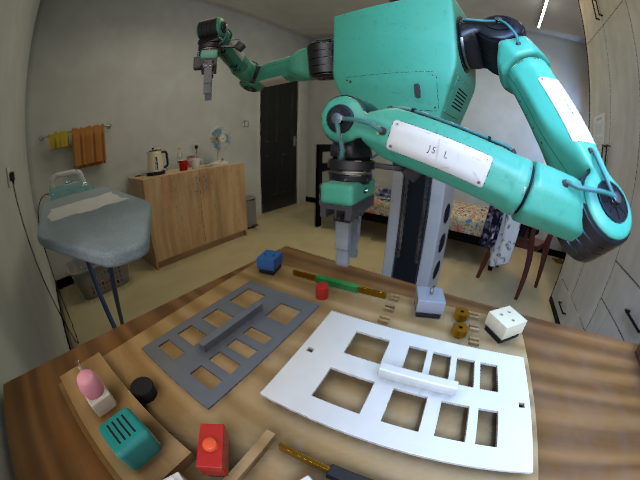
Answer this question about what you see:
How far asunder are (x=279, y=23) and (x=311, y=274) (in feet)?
12.682

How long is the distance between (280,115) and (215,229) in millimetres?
1985

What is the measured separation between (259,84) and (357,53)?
0.497m

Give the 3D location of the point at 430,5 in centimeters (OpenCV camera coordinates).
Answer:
(23.0, -48.7, 37.6)

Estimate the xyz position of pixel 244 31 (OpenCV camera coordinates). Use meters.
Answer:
(-0.927, -2.561, 2.530)

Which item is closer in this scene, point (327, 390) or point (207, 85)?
point (327, 390)

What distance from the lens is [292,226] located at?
323.7 cm

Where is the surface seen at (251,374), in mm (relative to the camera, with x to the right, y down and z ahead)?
(-80, 156, 280)

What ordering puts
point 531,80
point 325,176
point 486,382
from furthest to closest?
point 325,176, point 531,80, point 486,382

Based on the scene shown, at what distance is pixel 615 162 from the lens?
0.798 m

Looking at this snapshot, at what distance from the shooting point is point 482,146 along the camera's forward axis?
0.858 feet

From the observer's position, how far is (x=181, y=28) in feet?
6.249

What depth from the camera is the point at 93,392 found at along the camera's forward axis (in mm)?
164

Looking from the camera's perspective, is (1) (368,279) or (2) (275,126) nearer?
(1) (368,279)

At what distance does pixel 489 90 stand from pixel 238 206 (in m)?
3.213

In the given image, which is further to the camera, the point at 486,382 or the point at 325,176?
the point at 325,176

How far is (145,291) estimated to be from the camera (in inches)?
68.87

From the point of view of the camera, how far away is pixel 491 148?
0.258 m

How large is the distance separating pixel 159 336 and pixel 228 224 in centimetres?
244.1

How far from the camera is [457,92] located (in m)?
0.466

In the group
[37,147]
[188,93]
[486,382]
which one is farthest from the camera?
[188,93]

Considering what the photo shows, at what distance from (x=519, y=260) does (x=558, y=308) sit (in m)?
1.123

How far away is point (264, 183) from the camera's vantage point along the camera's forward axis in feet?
11.800
